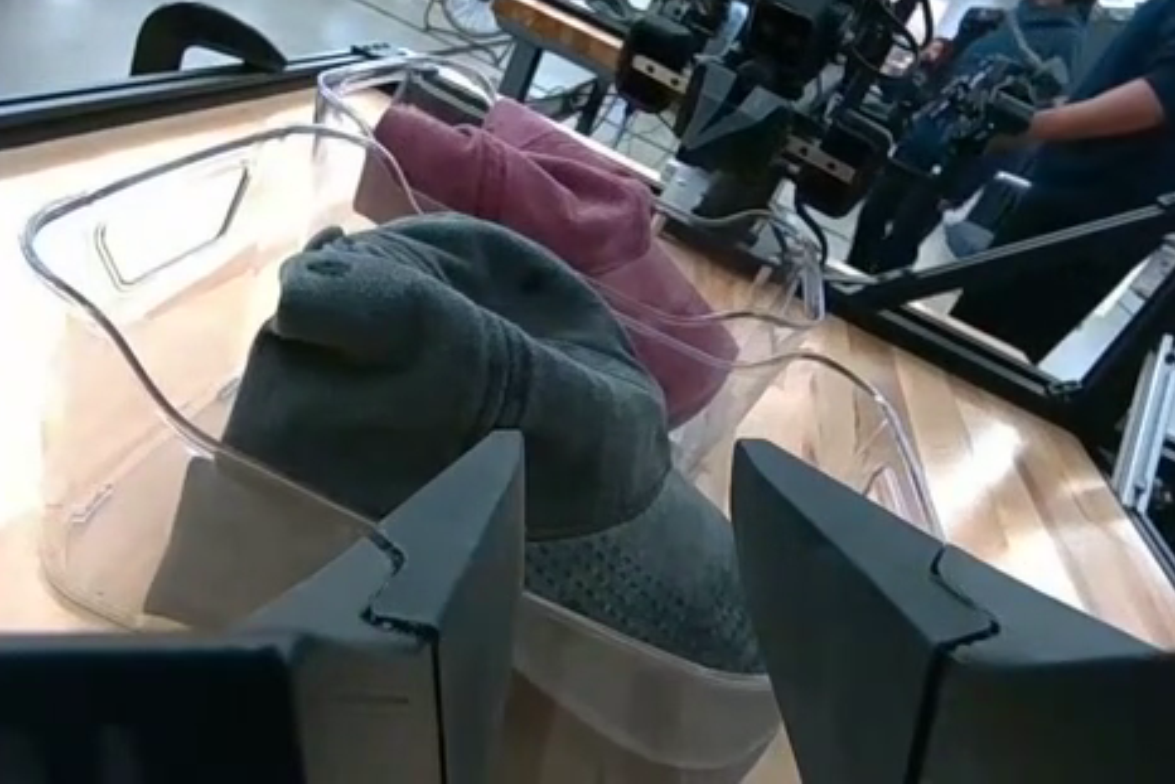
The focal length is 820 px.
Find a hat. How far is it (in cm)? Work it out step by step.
Location: (510, 175)
Endpoints: (457, 126), (727, 366)
Size in the image = √((727 − 457)² + (366 − 126)²) = 361 px
Actual size ≈ 17.4 cm
Distance = focal length × actual size ÷ size in the image = 820 × 17.4 ÷ 361 = 39.5 cm
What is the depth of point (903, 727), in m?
0.064
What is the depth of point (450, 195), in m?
0.388
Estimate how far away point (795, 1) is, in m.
0.499
